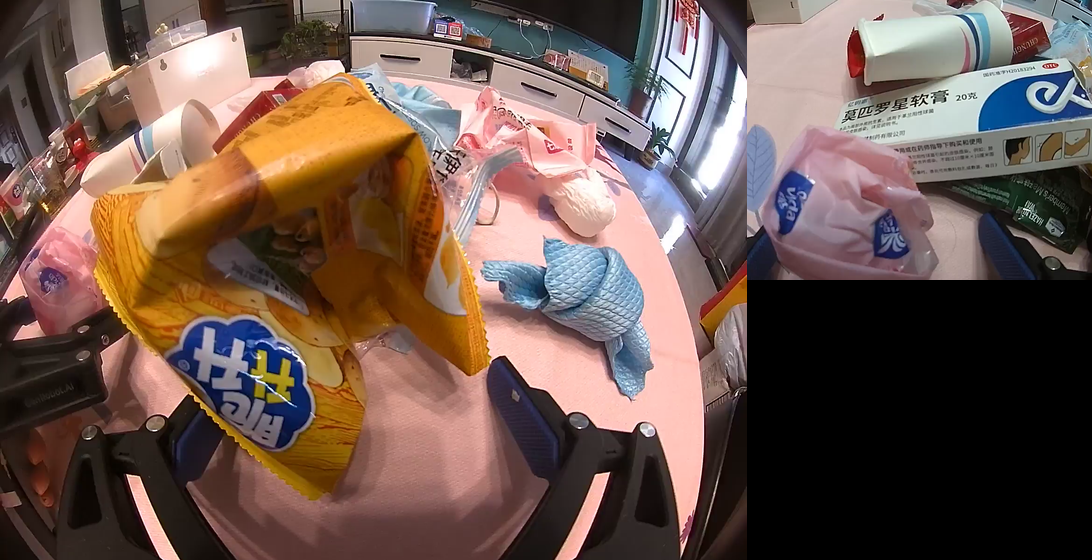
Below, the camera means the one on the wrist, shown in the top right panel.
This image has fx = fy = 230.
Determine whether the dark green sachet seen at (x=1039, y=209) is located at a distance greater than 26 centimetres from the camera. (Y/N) N
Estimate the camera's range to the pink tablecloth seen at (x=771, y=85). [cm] 16.6 centimetres
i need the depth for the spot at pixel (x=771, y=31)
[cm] 23.6 centimetres
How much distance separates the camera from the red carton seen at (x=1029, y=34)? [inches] 5.3 inches
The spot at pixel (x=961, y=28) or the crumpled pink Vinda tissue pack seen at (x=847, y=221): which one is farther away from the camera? the spot at pixel (x=961, y=28)
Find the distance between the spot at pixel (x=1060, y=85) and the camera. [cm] 9.0 centimetres
